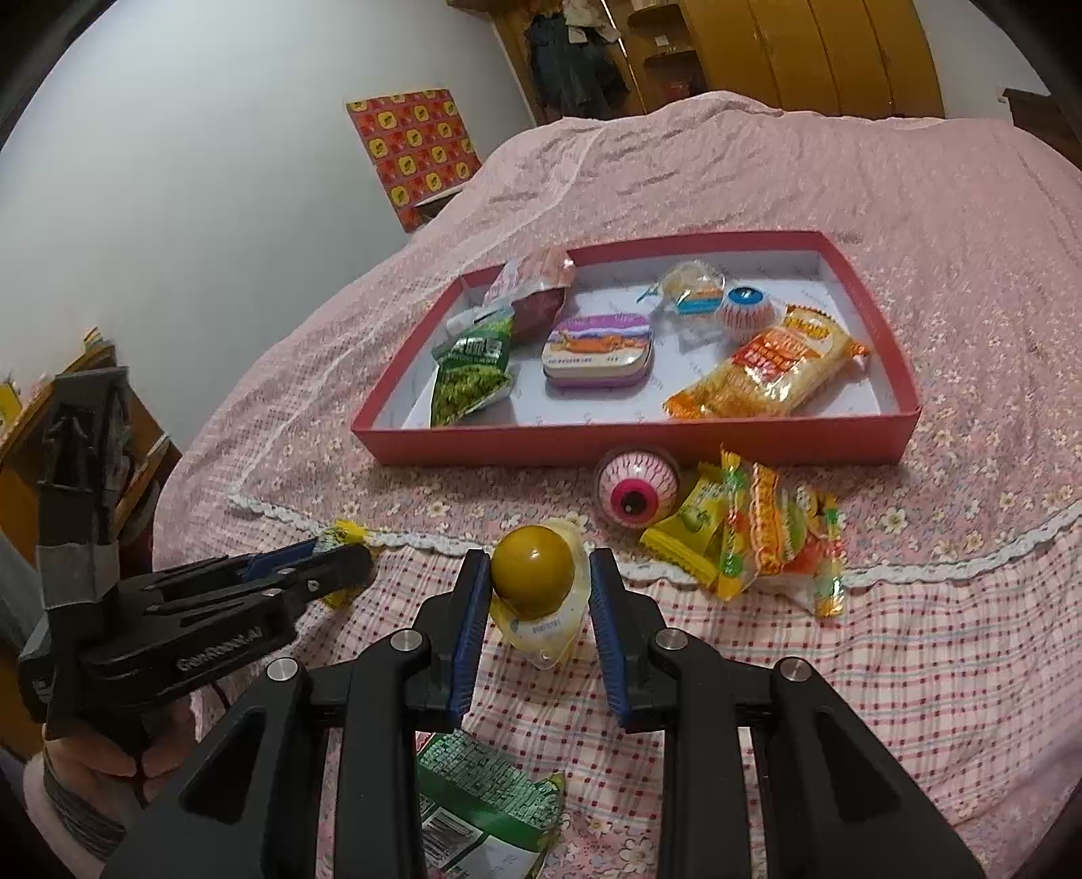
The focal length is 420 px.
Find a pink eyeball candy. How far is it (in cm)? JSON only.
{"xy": [636, 483], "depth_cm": 14.8}
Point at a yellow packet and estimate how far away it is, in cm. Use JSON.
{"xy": [685, 538], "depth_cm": 14.1}
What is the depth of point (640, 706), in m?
0.063
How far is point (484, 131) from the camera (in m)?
2.077
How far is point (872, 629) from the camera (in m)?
0.096
